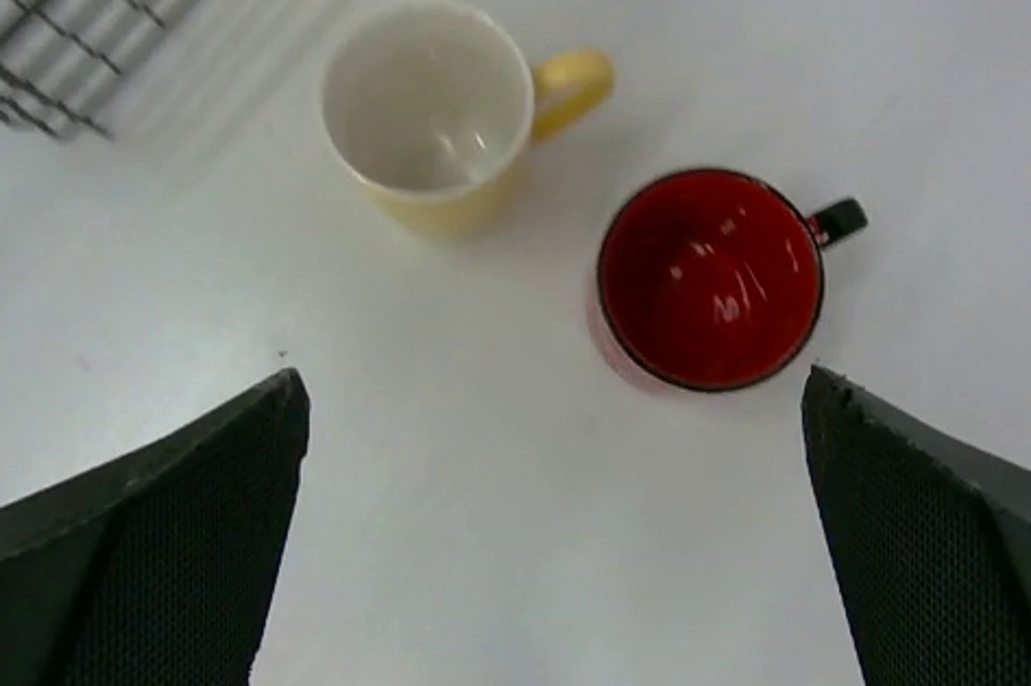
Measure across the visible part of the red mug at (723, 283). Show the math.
Physical size ≈ 8.8 cm
Edges: (597, 253), (820, 306)
Apparent size = √((820 − 597)² + (306 − 253)²) = 229 px
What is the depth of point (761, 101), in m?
0.430
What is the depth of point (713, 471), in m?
0.393
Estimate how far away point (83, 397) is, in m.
0.379
